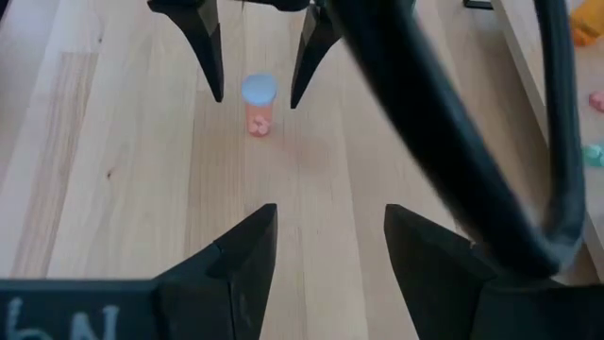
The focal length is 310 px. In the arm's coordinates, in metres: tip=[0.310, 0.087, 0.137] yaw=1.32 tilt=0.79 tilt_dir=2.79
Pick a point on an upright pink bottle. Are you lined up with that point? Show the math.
Upright pink bottle: at (259, 104)
Spot straight below the gripper: (294, 271)
Error right in the image ≈ -0.033 m
Error up in the image ≈ 0.110 m
Image right, in the arm's axes = (cos(yaw), sin(yaw)) = (cos(1.32), sin(1.32)) = (0.248, 0.969)
Image up, in the arm's axes = (-sin(yaw), cos(yaw)) = (-0.969, 0.248)
Move = error right · image right + error up · image up = -0.033 · (0.248, 0.969) + 0.110 · (-0.969, 0.248) = (-0.115, -0.005) m
Goal = tip + move = (0.310, 0.087) + (-0.115, -0.005) = (0.195, 0.082) m
Distance to move = √((-0.115)² + (-0.005)²) = 0.115 m
Lined up (within 0.02 m)? 0.115 ≥ 0.02, so no
